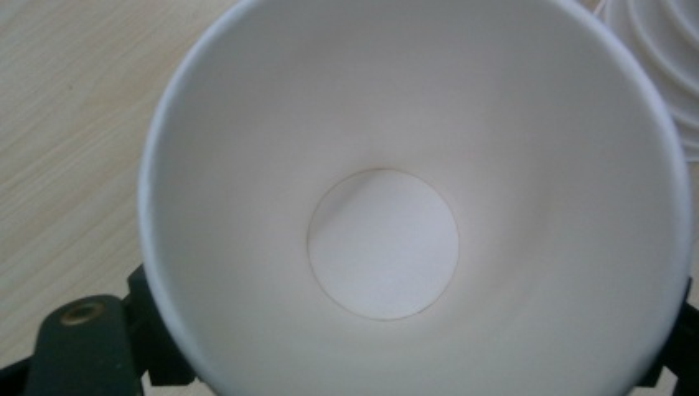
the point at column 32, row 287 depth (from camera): 14.9 cm
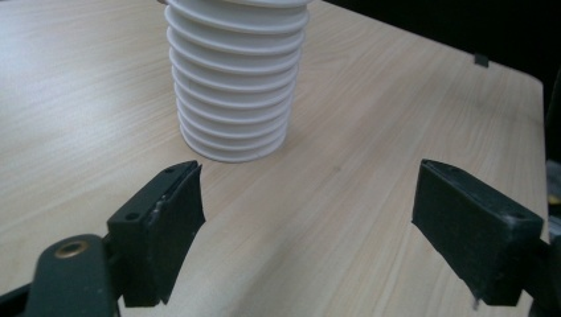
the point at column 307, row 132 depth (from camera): 25.0 cm
